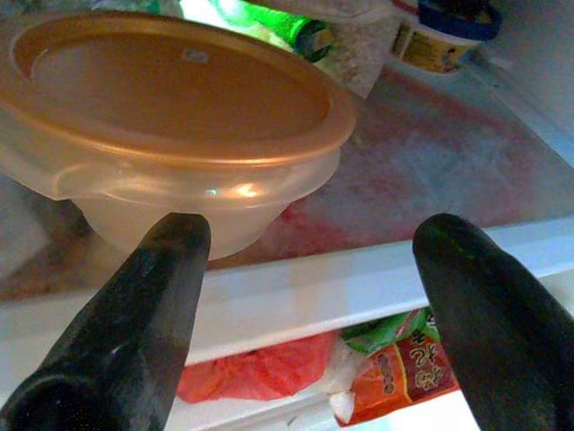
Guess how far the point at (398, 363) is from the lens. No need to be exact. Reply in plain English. From where the picture was taken, the point at (398, 363) is about 36 cm away.
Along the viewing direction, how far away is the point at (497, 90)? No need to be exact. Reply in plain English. Looking through the camera, the point at (497, 90) is about 38 cm away.
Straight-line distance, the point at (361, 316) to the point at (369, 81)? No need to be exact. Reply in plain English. distance from the point at (361, 316) to the point at (369, 81) is roughly 22 cm
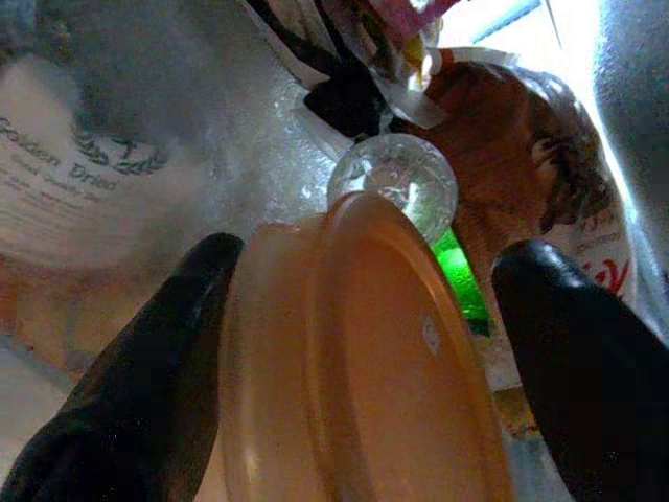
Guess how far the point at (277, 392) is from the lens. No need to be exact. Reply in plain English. From where the picture was taken, the point at (277, 392) is about 6 cm away.
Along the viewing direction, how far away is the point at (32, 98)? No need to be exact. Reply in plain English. Looking through the camera, the point at (32, 98) is about 12 cm away.
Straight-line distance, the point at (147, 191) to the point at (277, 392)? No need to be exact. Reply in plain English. distance from the point at (147, 191) to the point at (277, 392) is roughly 11 cm
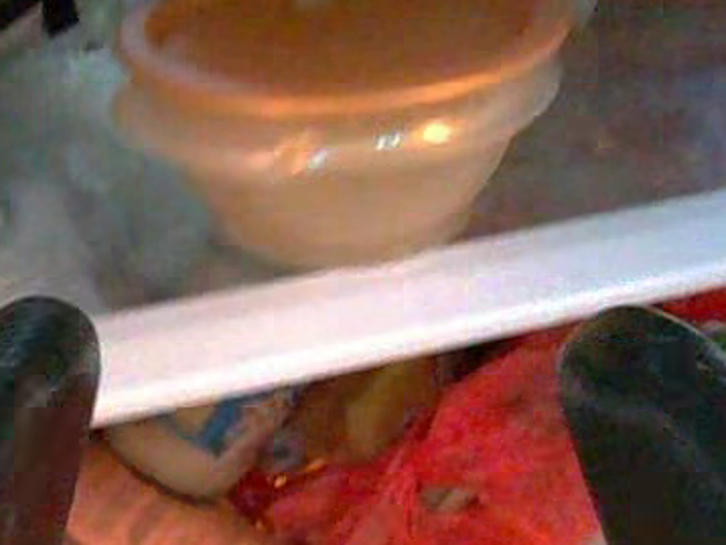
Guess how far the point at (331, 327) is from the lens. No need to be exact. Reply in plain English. From where the picture was taken, the point at (331, 327) is about 23 cm away.
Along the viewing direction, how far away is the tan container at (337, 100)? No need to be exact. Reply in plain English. Looking through the camera, the tan container at (337, 100) is about 22 cm away.
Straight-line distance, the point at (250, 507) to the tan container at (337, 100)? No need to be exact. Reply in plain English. distance from the point at (250, 507) to the tan container at (337, 100) is roughly 23 cm
